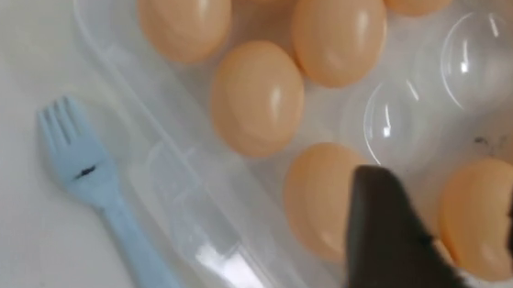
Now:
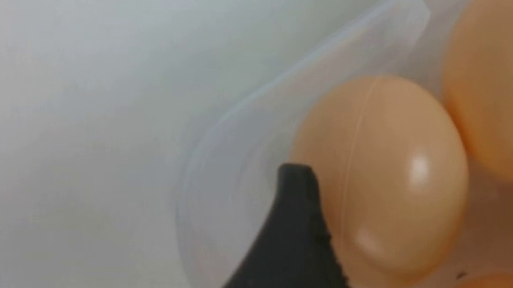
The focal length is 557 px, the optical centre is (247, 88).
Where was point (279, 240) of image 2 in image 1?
on the gripper
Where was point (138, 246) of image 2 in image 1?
[70, 61]
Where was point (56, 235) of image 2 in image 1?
[12, 60]
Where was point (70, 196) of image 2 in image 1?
[19, 35]
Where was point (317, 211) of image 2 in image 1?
on the gripper
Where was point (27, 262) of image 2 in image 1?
out of view
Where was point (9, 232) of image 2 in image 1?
out of view
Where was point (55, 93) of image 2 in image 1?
out of view
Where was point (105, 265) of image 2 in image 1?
[49, 75]
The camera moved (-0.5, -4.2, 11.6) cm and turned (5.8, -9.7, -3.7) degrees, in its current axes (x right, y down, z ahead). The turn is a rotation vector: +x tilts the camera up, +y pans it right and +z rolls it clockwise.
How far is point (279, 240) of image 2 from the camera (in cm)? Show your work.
Same point in image 1: it moves with the camera, so can't triangulate
Depth by eye ≈ 8.0 cm
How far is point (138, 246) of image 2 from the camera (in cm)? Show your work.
Same point in image 1: (70, 61)
Lens distortion: small
Corrected for the turn = (70, 61) rotated by (-5.8, 9.7, 3.7) degrees = (170, 110)
Shift in y = 110 − 246 = -136 px
Pixels from centre = 110 − 88 = 22 px
Depth = (focal length × move down − pixels from centre × move ahead) ÷ shift = (557 × (-4.2) − 22 × 11.6) ÷ (-136) = (-2339.4 − 255.2) ÷ (-136) = -2594.6 ÷ (-136) = 19.1 cm
